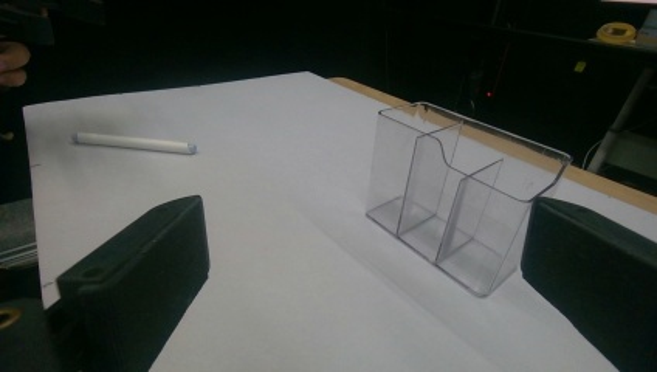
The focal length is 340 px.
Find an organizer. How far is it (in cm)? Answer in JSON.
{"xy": [462, 174], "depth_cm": 21.7}
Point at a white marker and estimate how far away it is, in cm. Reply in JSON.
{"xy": [87, 138], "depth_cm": 39.4}
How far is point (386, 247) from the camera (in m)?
0.285
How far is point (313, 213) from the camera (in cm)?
31.8
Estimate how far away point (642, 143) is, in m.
1.336
